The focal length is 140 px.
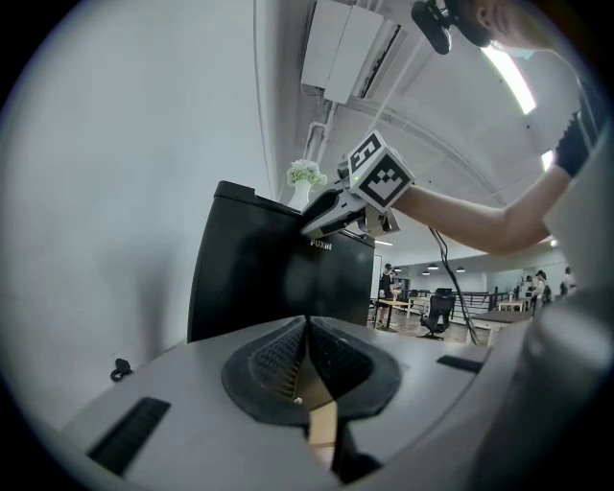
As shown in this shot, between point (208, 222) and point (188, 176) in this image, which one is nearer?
point (208, 222)

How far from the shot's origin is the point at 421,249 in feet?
16.378

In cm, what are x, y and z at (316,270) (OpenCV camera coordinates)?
(1.9, 5.2, 28.5)

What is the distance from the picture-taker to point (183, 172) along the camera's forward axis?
373 mm

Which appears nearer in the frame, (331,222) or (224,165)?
(331,222)

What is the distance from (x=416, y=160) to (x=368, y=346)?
3.861m

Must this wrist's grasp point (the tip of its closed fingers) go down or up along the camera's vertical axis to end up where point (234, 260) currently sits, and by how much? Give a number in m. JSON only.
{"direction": "up", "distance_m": 0.029}

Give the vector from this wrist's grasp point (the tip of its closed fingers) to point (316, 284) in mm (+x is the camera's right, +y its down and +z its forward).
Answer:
(11, 26, 173)

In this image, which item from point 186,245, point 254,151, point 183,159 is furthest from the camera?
point 254,151

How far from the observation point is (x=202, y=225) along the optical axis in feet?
1.848

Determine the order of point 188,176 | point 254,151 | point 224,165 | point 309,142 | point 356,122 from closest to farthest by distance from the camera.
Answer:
point 188,176, point 224,165, point 254,151, point 309,142, point 356,122

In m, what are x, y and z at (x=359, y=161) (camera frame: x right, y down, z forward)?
(0.070, -0.111, 0.171)

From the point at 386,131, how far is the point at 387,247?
4364 millimetres

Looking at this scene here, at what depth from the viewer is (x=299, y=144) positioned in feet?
8.487

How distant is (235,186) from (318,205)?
0.520 ft

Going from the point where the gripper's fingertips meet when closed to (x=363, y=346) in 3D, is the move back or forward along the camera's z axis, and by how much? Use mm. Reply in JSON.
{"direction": "back", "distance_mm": 49}

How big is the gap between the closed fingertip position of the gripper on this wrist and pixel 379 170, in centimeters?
16.6

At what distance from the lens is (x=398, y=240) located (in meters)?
5.198

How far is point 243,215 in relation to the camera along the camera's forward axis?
0.752 feet

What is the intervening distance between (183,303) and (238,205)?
53.6cm

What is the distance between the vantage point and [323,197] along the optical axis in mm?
270

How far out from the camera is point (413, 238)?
5072 millimetres

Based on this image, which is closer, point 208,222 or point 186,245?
point 208,222

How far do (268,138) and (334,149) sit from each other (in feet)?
7.036

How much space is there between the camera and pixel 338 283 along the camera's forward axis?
0.312m

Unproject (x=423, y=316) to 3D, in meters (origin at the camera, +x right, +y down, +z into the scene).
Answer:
(2.528, 1.563, 2.438)

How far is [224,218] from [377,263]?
3.316 m
